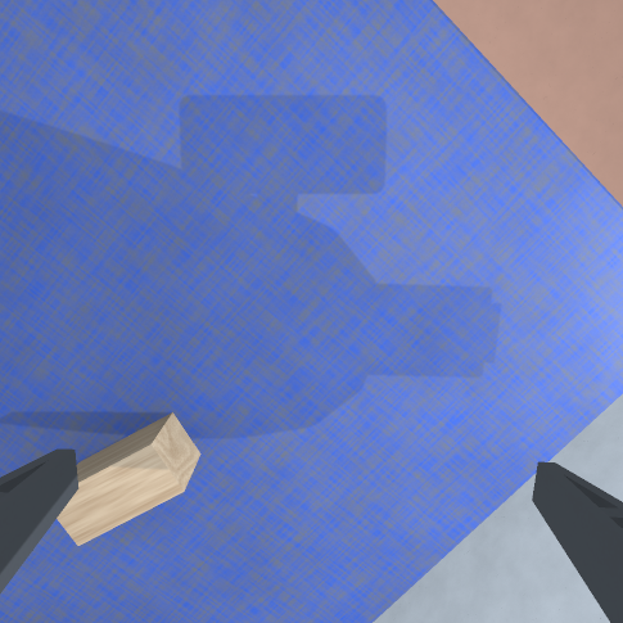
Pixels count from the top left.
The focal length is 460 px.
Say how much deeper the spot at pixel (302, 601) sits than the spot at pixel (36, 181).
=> It's 5.3 cm farther away.
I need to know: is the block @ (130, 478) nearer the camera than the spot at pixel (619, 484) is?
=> Yep.
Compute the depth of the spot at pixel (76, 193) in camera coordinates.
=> Roughly 22.8 cm.
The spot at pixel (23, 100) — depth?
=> I'd say 21.9 cm.
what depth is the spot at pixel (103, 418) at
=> Estimated at 25.3 cm.
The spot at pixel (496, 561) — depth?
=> 65.9 cm, roughly.
